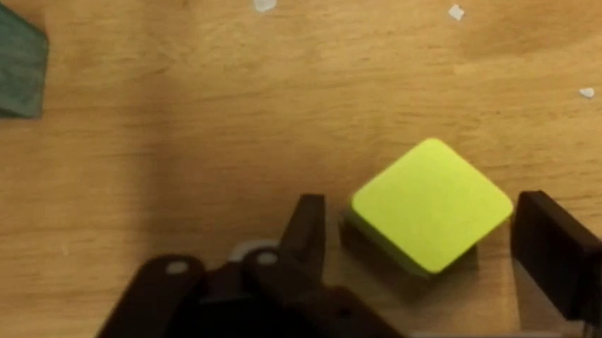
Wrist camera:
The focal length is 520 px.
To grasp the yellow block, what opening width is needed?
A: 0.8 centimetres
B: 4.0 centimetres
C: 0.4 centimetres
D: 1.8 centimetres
B: 4.0 centimetres
